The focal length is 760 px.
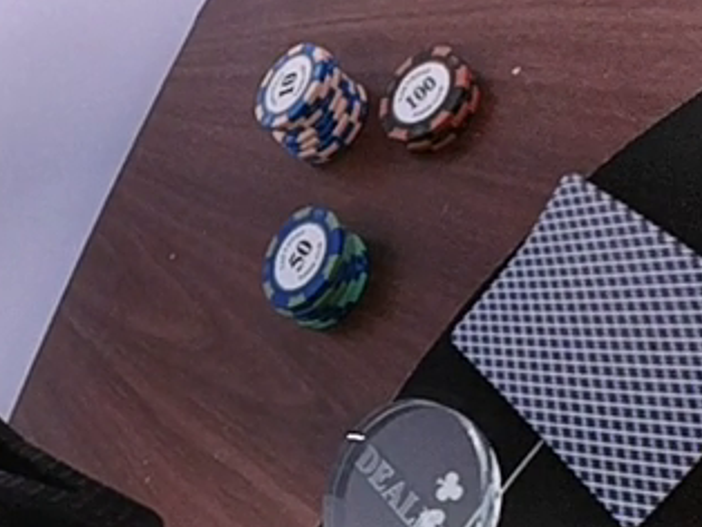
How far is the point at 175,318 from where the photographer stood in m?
0.356

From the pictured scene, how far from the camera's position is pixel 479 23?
0.285 meters

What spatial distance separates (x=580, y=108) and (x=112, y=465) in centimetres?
26.6

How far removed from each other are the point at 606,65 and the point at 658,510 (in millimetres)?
139

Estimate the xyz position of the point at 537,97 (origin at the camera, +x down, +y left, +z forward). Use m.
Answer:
(-0.057, -0.064, 0.252)

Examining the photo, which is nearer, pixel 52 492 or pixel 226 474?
pixel 52 492

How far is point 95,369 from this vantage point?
1.291ft

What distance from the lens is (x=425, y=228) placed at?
0.265m

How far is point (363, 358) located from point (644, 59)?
138 mm

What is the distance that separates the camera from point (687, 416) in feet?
0.572

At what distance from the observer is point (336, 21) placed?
35.3 centimetres

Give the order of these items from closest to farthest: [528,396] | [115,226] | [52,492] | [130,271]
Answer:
[52,492], [528,396], [130,271], [115,226]

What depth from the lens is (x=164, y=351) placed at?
35.1 cm

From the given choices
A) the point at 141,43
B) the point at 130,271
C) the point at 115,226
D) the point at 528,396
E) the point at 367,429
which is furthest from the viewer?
the point at 141,43

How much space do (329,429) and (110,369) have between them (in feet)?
0.558

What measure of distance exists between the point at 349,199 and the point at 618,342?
135mm

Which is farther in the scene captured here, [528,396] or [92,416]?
[92,416]

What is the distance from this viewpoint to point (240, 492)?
278 millimetres

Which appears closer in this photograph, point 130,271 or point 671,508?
point 671,508

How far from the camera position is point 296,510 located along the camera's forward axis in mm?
256

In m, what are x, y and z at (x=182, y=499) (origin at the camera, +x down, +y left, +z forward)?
(0.099, 0.069, 0.301)

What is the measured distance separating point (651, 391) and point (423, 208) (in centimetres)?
11.3

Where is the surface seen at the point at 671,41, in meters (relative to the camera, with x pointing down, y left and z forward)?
(-0.070, -0.103, 0.221)
